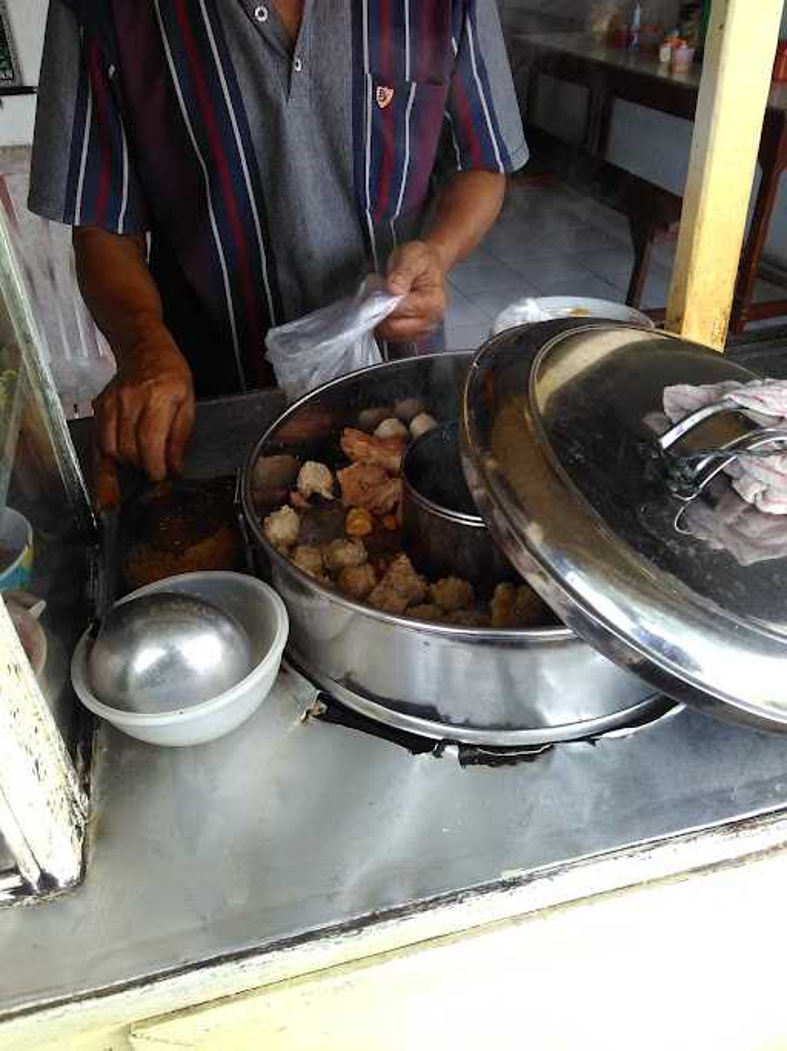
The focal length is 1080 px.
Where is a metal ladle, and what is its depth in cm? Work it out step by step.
Position in the image: (166, 654)
Opposite edges: (88, 665), (249, 642)
Size in pixels = sqrt((249 - 88)^2 + (665 - 642)^2) = 163 px
Actual size ≈ 11.8 cm
Distance from the camera = focal length * actual size / size in pixels = 1080 * 11.8 / 163 = 78.2 cm
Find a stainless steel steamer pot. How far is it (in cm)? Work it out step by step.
Position in the image: (421, 651)
Opposite edges: (286, 411), (529, 744)
Size in pixels = sqrt((529 - 286)^2 + (744 - 411)^2) = 412 px
Actual size ≈ 31.2 cm
Distance from the camera = focal length * actual size / size in pixels = 1080 * 31.2 / 412 = 81.8 cm
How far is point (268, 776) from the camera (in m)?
0.817
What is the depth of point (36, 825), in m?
0.719
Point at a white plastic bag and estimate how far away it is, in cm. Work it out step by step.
Position in the image: (329, 340)
Opposite edges: (277, 377), (400, 296)
Size in pixels = sqrt((400 - 277)^2 + (377 - 296)^2) = 147 px
Actual size ≈ 14.9 cm
Distance from the camera = focal length * actual size / size in pixels = 1080 * 14.9 / 147 = 109.5 cm
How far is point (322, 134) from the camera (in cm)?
127.3
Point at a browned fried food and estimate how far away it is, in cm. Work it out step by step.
Position in the image: (369, 488)
Opposite edges: (337, 476), (400, 500)
Size in pixels = sqrt((400 - 337)^2 + (500 - 476)^2) = 67 px
Actual size ≈ 6.4 cm
Distance from the camera = focal length * actual size / size in pixels = 1080 * 6.4 / 67 = 103.2 cm
